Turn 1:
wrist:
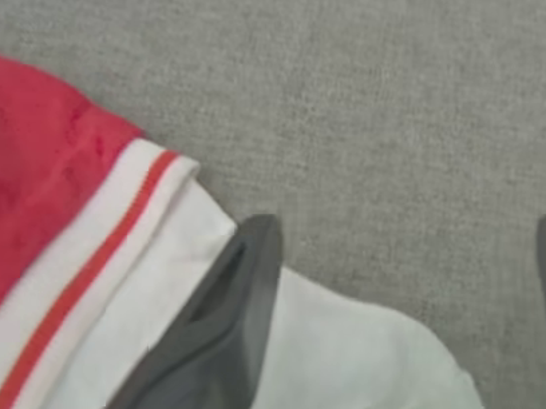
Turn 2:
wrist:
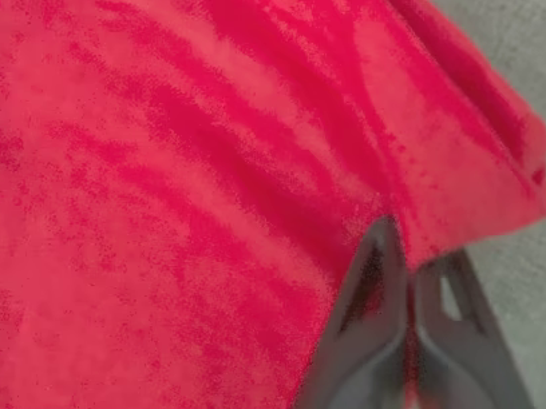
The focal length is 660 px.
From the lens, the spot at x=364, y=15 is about 0.127 m away.
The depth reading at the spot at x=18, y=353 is 0.142 m.
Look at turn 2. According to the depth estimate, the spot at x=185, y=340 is 0.137 m from the camera.
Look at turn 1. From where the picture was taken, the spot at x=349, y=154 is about 0.176 m away.
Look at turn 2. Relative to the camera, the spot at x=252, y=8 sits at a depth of 0.135 m.
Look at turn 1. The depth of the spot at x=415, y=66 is 0.188 m.
